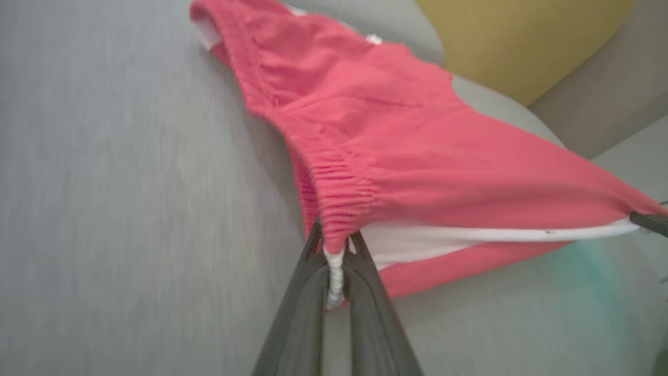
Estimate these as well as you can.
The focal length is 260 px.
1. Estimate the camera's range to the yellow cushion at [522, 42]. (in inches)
21.6in
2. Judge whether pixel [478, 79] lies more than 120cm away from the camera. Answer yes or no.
no
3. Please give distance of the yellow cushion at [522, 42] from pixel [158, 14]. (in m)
0.695m
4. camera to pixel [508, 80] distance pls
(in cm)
61.9cm
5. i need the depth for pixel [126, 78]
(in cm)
13.6cm
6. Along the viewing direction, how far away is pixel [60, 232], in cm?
8.8cm
